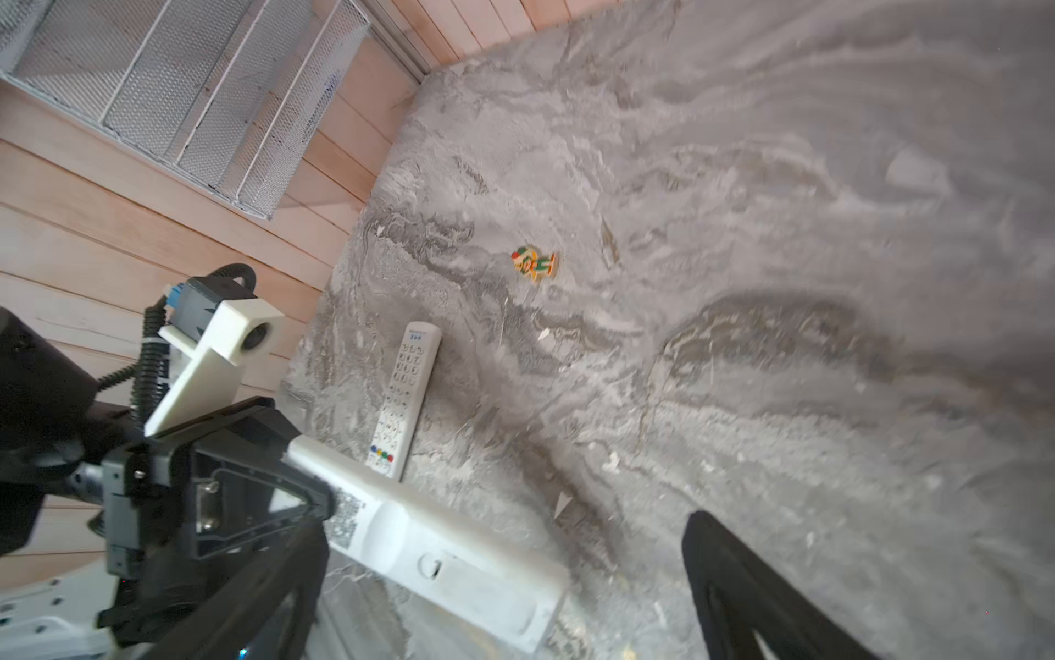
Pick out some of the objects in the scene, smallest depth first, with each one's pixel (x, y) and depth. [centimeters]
- small colorful figurine: [526, 259]; 36.9 cm
- white metal mesh rack: [229, 97]; 51.7 cm

